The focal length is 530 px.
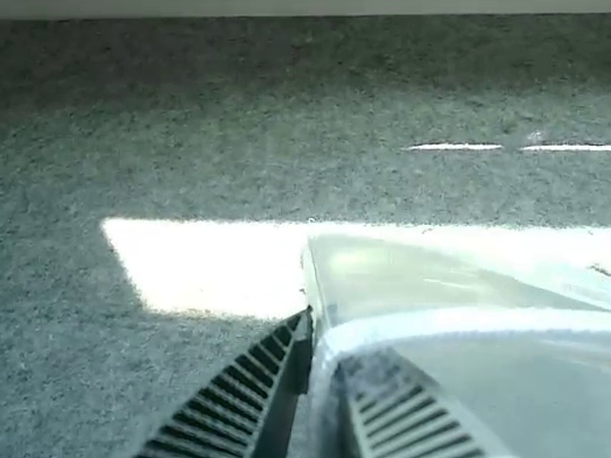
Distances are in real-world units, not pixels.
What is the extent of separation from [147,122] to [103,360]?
188mm

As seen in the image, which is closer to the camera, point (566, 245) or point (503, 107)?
point (566, 245)

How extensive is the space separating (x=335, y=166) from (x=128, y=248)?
144 mm

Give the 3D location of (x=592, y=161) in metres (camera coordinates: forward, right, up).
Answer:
(0.346, 0.191, 0.045)

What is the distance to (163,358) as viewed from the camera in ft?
0.929

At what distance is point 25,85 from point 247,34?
0.606ft

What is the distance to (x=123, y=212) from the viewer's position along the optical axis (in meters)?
0.348

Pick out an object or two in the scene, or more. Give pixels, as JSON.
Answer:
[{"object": "pouch", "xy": [480, 316]}]

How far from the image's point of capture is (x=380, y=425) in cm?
9.3

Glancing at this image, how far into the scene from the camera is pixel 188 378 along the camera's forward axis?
27.6 cm

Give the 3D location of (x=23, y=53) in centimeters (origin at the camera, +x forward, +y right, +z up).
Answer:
(46.8, -24.1, 15.1)

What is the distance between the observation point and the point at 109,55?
0.457 m

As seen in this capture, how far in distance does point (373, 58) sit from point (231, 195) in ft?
0.569

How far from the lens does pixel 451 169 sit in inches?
13.80

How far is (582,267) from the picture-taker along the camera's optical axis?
0.978ft

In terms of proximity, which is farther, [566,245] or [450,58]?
[450,58]

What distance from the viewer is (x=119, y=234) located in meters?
0.337

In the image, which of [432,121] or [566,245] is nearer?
[566,245]
